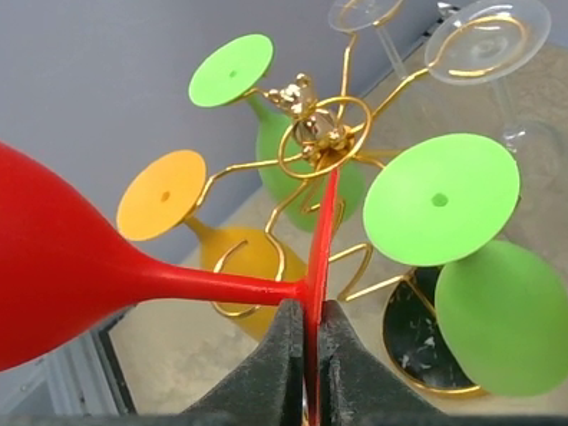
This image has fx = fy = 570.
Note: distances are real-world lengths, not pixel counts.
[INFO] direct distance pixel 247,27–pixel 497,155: 57 centimeters
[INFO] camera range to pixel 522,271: 30 centimeters
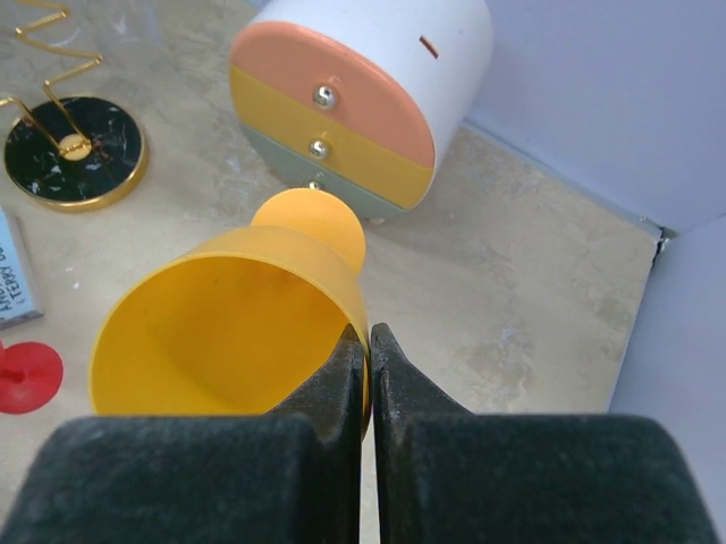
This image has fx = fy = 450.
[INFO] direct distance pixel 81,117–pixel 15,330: 27 centimeters
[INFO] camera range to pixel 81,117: 54 centimeters
